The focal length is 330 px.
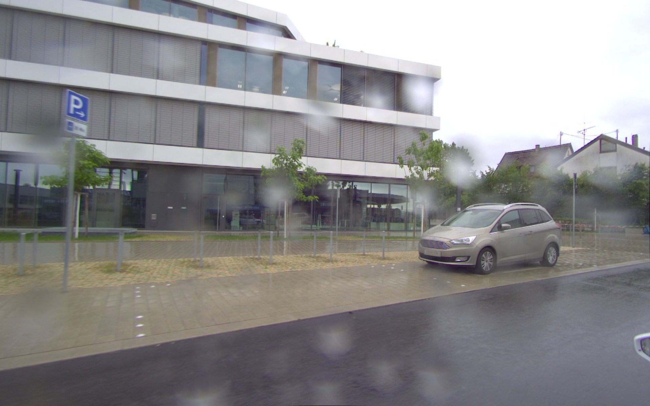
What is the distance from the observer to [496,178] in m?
42.7

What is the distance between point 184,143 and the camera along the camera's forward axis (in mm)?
22951

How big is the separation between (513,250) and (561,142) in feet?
171

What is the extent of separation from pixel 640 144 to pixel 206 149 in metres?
46.4

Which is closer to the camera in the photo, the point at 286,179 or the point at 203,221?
the point at 286,179

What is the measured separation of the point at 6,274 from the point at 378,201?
199 ft

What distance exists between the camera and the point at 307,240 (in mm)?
13840

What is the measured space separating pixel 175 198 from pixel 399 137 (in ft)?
58.9

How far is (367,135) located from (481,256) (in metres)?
20.3

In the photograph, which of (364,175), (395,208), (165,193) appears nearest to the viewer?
(165,193)

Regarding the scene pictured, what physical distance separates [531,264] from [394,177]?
1904 centimetres

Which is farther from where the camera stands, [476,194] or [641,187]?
[476,194]

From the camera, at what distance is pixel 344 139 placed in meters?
26.3

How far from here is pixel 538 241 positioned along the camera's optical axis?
896 centimetres

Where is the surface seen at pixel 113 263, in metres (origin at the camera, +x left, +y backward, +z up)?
(4.99, -7.77, -1.29)

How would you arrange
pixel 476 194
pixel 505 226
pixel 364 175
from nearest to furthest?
pixel 505 226 < pixel 364 175 < pixel 476 194

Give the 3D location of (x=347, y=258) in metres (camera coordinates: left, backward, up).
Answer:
(-0.55, -9.21, -1.42)

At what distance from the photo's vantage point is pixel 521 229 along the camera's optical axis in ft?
28.1

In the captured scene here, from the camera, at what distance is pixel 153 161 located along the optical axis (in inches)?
912

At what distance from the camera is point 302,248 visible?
37.6ft

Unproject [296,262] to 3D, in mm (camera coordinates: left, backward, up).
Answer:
(807, -8528, -1391)

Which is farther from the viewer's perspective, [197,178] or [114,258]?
[197,178]

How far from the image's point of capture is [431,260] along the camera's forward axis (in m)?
8.97
